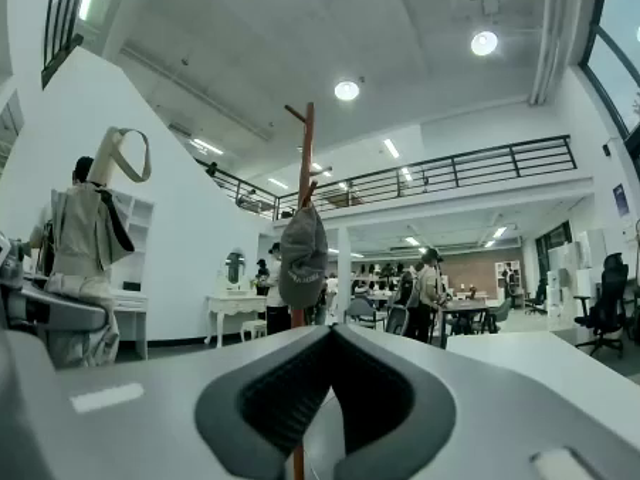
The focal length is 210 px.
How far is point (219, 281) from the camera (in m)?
3.250
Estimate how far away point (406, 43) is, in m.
3.224
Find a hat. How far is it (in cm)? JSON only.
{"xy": [302, 243], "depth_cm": 53.5}
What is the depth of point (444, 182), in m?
4.113
